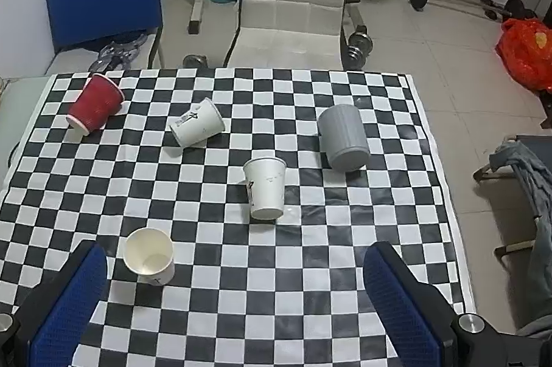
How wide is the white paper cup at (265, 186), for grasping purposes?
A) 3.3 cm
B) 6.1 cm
B
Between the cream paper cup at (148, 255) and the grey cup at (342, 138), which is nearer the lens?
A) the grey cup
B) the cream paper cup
B
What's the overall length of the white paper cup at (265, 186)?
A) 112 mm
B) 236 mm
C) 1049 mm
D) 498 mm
A
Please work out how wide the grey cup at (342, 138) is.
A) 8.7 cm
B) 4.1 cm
A
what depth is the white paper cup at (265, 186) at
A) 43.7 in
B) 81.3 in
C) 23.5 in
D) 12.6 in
C
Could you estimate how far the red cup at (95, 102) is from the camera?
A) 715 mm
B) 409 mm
A
